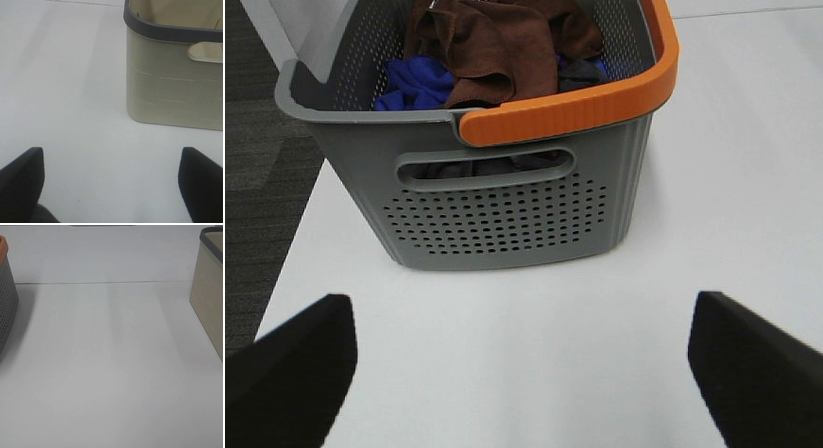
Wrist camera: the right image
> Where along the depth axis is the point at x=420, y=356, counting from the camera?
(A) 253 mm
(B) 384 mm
(B)
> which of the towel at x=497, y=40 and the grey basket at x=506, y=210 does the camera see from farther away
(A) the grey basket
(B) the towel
(B)
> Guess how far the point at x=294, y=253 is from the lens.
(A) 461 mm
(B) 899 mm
(A)
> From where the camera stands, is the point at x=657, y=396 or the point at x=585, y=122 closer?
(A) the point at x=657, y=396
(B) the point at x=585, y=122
(B)
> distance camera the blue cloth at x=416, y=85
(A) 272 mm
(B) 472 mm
(B)
